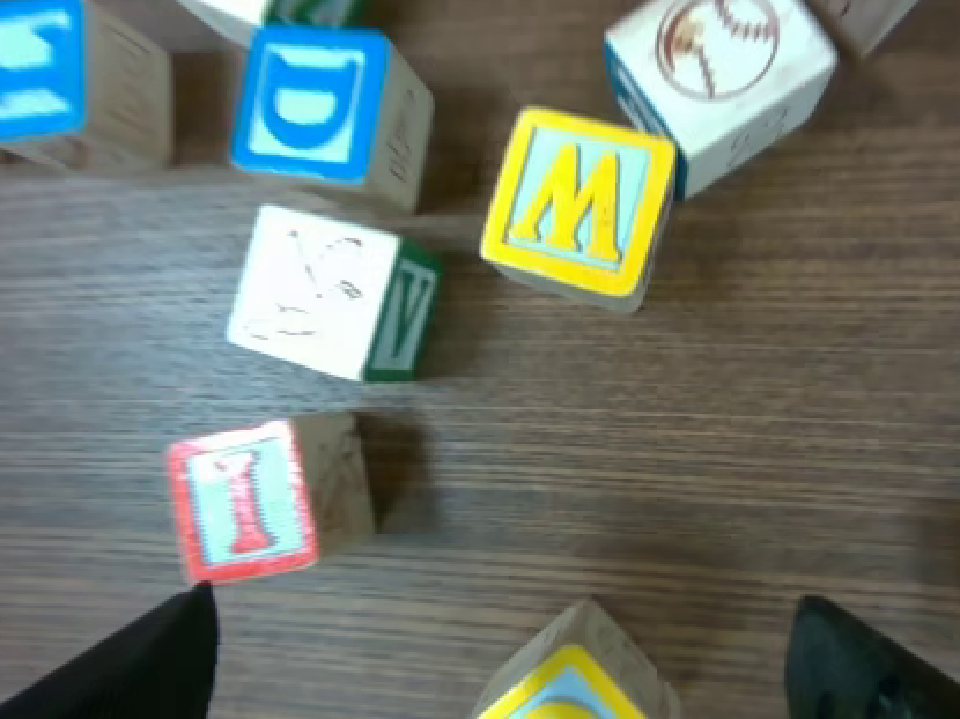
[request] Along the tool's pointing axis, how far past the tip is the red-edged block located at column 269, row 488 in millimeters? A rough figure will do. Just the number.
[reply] 52
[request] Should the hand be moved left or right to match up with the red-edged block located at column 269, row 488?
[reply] left
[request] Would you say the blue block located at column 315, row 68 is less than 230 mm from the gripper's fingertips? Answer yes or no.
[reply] Yes.
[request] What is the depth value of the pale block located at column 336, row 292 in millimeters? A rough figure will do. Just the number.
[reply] 148
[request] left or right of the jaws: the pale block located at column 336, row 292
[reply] left
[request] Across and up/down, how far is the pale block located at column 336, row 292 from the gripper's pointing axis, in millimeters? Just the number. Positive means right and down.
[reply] [-33, -21]
